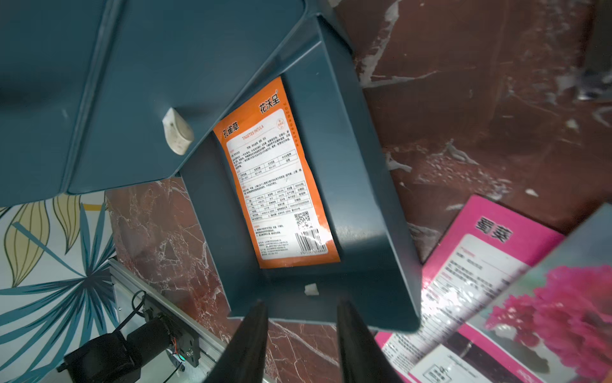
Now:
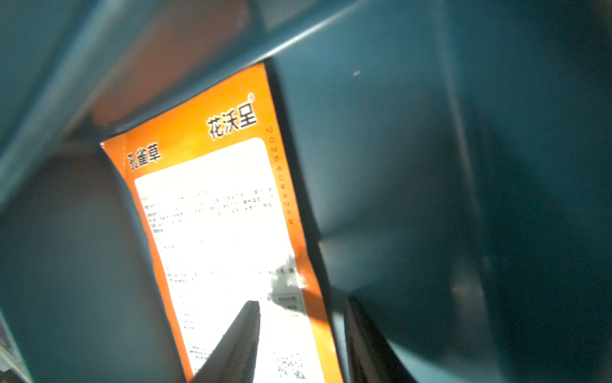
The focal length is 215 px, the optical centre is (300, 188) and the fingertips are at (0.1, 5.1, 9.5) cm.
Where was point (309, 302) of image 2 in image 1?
[309, 184]
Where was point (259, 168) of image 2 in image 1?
[282, 122]
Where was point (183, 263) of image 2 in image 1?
[250, 181]
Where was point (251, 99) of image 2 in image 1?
[276, 92]
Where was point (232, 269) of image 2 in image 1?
[273, 179]
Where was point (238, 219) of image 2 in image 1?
[274, 150]
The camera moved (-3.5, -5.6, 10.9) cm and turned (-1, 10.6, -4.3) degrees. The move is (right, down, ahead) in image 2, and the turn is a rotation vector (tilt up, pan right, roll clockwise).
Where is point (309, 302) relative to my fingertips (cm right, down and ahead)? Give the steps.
In image 1: (309, 184)
Lens distortion: small, but non-square pixels can throw off triangulation
Estimated depth ≈ 9.9 cm
Right of the camera ≈ 0.4 cm
Down from the camera ≈ 4.9 cm
From the fingertips = (right, down, depth) - fingertips = (0.4, 4.9, 9.9) - (0.1, 5.1, 9.5) = (0.3, -0.2, 0.4) cm
Between the fingers? yes
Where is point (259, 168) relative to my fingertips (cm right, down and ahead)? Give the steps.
In image 1: (282, 122)
Lens distortion: small, but non-square pixels can throw off triangulation
Estimated depth ≈ 9.4 cm
Right of the camera = (x - centre x) · depth / focal length = (259 - 300) · 9.4 / 215 = -1.8 cm
Down from the camera = (y - centre y) · depth / focal length = (168 - 188) · 9.4 / 215 = -0.9 cm
From the fingertips = (right, down, depth) - fingertips = (-1.8, -0.9, 9.4) - (0.1, 5.1, 9.5) = (-1.9, -6.0, -0.1) cm
Between the fingers? no
